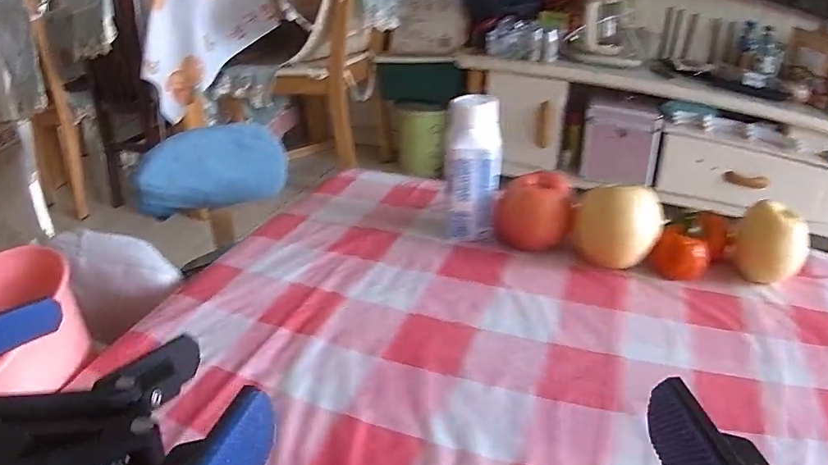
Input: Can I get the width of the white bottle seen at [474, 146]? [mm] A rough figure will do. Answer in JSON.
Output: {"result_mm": 50}
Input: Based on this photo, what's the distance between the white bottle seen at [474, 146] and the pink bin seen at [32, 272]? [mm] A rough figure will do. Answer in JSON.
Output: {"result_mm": 445}
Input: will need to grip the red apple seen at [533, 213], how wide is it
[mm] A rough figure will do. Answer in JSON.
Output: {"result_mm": 70}
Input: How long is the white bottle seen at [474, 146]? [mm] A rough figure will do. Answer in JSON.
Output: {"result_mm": 137}
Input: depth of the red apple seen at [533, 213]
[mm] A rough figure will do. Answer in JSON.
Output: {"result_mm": 447}
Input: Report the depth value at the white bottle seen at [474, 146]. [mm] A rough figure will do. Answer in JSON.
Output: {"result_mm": 435}
